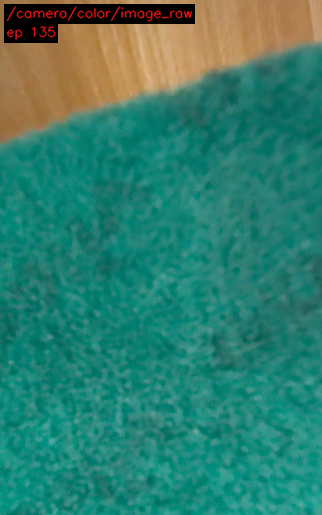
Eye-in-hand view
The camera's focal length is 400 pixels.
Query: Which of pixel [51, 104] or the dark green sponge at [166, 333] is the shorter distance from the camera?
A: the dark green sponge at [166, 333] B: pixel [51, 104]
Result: A
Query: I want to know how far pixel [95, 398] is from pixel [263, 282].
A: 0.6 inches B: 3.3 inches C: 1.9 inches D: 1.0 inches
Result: D
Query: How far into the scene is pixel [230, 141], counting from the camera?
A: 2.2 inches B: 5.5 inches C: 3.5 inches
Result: A
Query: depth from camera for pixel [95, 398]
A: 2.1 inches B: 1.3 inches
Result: A
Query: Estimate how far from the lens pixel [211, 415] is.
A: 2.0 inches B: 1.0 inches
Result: A
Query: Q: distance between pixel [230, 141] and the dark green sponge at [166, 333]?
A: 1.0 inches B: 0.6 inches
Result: A
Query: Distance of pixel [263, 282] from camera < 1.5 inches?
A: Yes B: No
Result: B
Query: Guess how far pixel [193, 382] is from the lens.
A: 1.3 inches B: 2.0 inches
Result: B
